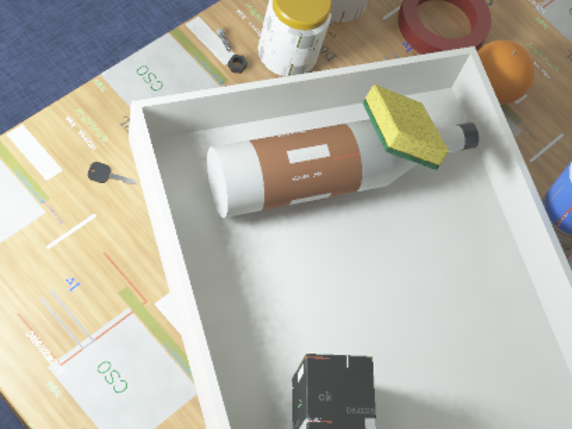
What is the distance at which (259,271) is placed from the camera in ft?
3.832

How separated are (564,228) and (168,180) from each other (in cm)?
43.2

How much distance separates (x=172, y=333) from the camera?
112.5 centimetres

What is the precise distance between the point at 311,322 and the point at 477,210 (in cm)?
24.3

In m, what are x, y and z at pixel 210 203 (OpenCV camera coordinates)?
(-0.082, -0.012, 1.195)

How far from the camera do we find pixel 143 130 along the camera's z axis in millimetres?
1138

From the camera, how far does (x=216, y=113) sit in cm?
120.9

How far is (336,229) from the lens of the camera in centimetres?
120.6

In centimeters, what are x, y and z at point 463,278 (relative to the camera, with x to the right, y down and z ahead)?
(19.4, 7.0, 120.5)

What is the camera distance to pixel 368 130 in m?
1.181

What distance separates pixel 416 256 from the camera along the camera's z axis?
120.7 cm

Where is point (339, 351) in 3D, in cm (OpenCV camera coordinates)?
(5.5, 14.2, 114.3)

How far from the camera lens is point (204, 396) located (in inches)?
41.81

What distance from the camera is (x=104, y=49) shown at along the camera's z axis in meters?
2.199
